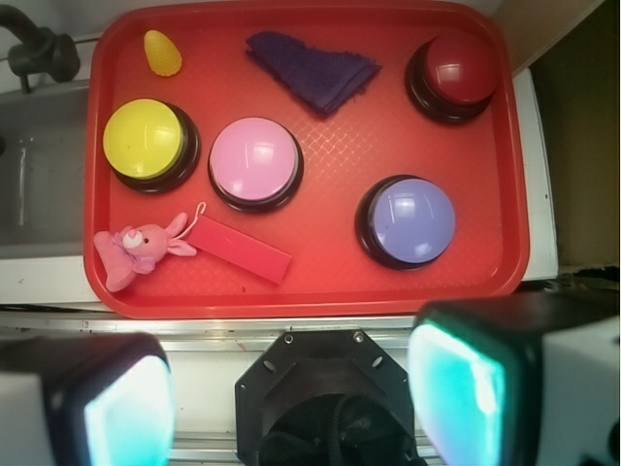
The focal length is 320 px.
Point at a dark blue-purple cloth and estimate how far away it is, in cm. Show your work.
Location: (324, 78)
Edge pixels: (276, 32), (354, 93)
Size in the image = √((354 - 276)² + (93 - 32)²) = 99 px
Physical size ≈ 10.6 cm
Depth = focal length · physical size / size in the image = 320 · 10.6 / 99 = 34.3 cm
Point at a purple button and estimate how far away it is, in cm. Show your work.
Location: (406, 216)
Edge pixels: (357, 222), (454, 222)
Size in the image = 454 - 357 = 97 px
Physical size ≈ 8.7 cm
Depth = focal length · physical size / size in the image = 320 · 8.7 / 97 = 28.7 cm
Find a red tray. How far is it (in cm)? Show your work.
Location: (378, 138)
Edge pixels: (86, 161), (520, 155)
Size in the image = √((520 - 86)² + (161 - 155)²) = 434 px
Physical size ≈ 43.7 cm
Depth = focal length · physical size / size in the image = 320 · 43.7 / 434 = 32.2 cm
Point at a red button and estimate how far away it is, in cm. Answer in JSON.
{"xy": [462, 68], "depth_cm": 29.5}
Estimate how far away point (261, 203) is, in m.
0.295
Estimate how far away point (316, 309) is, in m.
0.301
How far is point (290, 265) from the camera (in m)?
0.315
